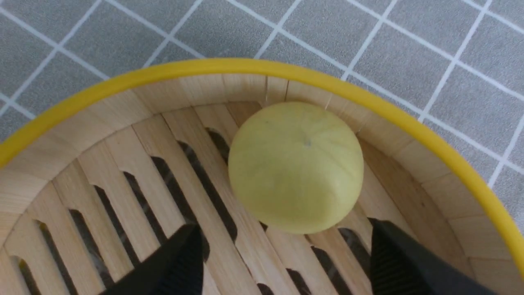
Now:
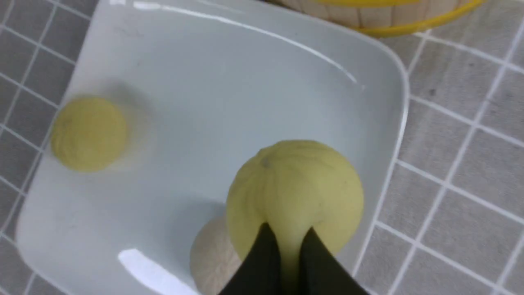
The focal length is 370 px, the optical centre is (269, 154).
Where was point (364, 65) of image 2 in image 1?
out of view
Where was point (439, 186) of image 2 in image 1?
out of view
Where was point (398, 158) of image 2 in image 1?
out of view
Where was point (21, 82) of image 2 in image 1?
out of view
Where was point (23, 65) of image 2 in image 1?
out of view
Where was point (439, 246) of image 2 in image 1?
out of view
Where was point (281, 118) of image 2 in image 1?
out of view
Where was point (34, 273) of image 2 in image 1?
out of view
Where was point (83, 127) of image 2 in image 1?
out of view
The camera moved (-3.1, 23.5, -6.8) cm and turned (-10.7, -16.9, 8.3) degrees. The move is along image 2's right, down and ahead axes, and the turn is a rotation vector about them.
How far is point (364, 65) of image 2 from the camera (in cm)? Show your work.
Match in image 1: out of view, so can't triangulate
Depth ≈ 23.6 cm
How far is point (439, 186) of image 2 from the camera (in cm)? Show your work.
Match in image 1: out of view, so can't triangulate
Depth ≈ 23.7 cm
